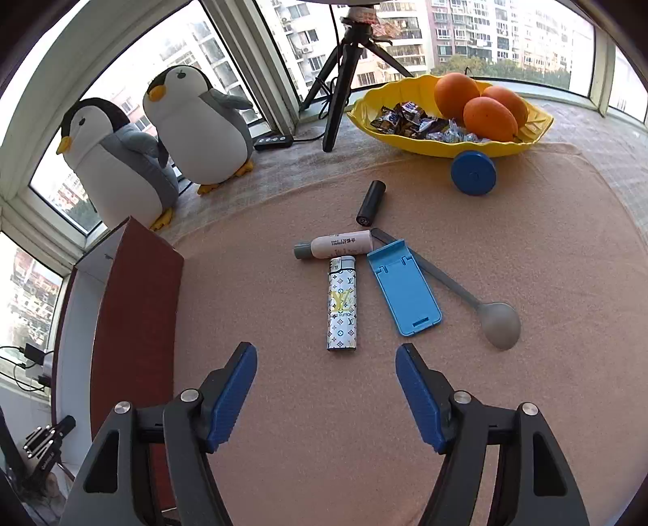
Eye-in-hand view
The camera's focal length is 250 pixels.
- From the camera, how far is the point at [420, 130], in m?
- 0.252 m
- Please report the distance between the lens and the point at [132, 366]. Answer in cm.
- 17.4 cm
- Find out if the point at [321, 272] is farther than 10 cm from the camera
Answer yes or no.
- yes
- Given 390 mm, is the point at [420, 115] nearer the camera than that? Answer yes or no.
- yes
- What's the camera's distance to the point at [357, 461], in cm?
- 15.0 cm
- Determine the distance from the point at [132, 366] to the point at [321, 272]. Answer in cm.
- 20.7 cm
